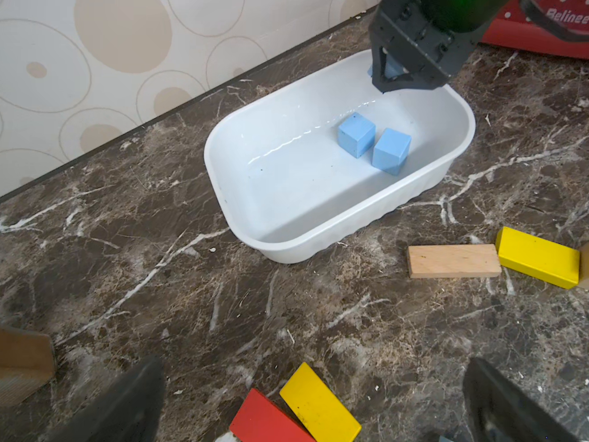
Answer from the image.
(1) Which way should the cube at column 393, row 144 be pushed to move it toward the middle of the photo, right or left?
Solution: left
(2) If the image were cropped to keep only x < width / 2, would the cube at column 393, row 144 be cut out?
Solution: yes
